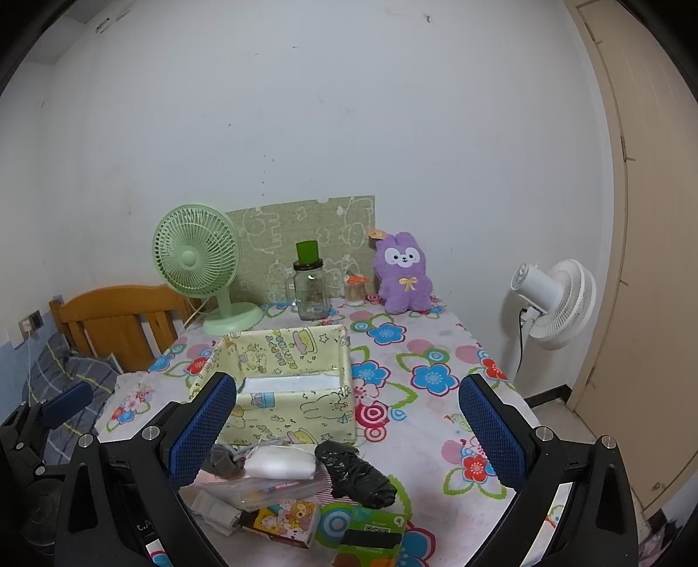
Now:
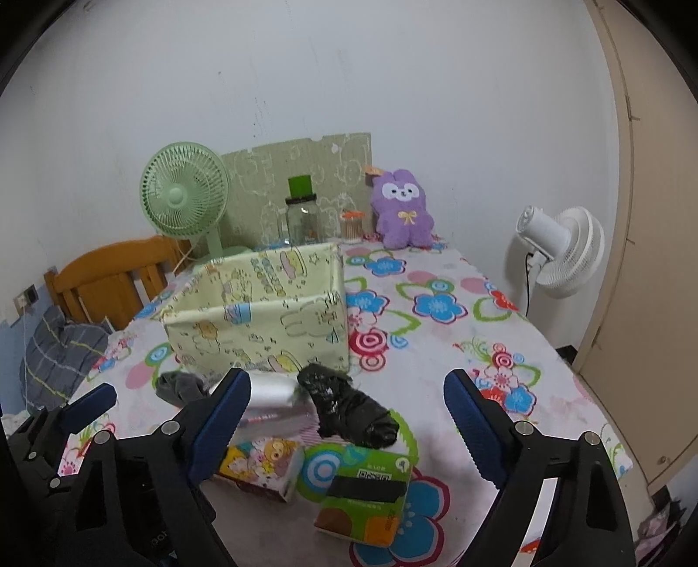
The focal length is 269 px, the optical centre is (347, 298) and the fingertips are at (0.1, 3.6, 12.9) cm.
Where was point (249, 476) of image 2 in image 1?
[279, 531]
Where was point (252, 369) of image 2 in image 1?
[274, 442]
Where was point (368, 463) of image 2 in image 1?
[372, 520]
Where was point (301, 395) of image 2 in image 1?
[317, 466]
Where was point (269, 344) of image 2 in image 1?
[289, 423]
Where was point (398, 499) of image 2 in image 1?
[395, 546]
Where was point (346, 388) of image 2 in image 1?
[354, 460]
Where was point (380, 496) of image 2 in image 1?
[381, 544]
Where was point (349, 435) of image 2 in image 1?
[357, 498]
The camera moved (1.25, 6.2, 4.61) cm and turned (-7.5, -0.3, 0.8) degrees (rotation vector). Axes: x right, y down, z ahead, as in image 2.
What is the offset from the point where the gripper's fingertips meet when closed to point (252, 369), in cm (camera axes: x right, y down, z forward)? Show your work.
In image 1: (274, 442)
Lens distortion: too large to triangulate
Depth by eye ≈ 26.8 cm
Right of the camera ≈ -10.1 cm
Down from the camera ≈ 7.5 cm
Offset = (right, down, depth) - fingertips = (-10.1, 7.5, 26.8) - (0.1, 3.6, 12.9) = (-10.2, 3.9, 13.9) cm
Between the fingers? no
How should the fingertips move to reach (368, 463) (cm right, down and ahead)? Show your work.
In image 1: (372, 520)
Lens distortion: too large to triangulate
Depth by eye ≈ 16.4 cm
Right of the camera ≈ 1.5 cm
Down from the camera ≈ 11.6 cm
Offset = (right, down, depth) - fingertips = (1.5, 11.6, 16.4) - (0.1, 3.6, 12.9) = (1.4, 8.0, 3.5) cm
Between the fingers? no
